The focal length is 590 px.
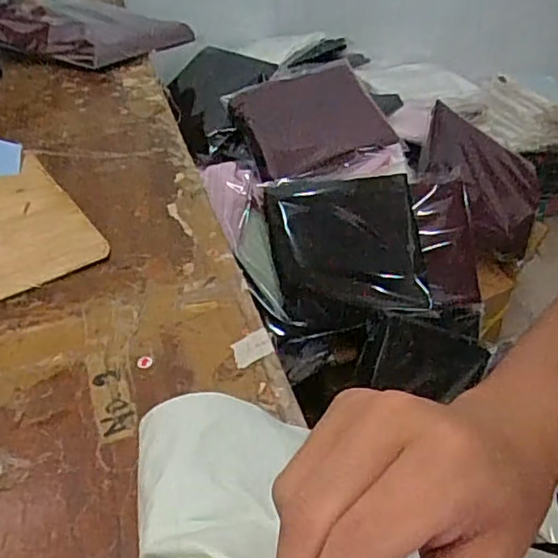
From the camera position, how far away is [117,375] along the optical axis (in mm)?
397

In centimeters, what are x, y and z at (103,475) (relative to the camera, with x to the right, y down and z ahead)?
(-10.0, 11.2, 33.7)

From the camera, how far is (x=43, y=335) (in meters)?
0.434

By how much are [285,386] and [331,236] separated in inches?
28.41

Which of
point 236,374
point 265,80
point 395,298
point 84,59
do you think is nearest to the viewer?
point 236,374

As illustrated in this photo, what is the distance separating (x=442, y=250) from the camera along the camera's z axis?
112.9 cm

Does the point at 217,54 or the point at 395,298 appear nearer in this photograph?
the point at 395,298

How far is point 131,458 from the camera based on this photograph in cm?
34.6

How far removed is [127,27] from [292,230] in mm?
434

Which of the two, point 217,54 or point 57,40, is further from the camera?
point 217,54

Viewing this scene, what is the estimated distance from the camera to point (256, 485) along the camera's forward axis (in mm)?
287

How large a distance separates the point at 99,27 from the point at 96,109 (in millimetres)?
248

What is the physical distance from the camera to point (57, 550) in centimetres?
30.4

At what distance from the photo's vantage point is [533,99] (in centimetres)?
164.9

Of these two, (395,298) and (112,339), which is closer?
(112,339)

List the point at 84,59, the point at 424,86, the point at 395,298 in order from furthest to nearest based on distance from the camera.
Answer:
the point at 424,86 → the point at 395,298 → the point at 84,59

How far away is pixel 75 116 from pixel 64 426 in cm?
48.5

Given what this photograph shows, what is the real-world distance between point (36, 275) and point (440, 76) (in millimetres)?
1388

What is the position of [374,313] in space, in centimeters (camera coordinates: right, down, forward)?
(16.6, 6.0, 103.1)

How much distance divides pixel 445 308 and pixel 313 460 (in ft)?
3.144

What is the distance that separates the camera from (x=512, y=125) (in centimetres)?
156.5

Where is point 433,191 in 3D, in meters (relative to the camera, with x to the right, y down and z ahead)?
(0.292, -0.166, 1.121)

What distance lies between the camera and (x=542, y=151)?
5.416 ft
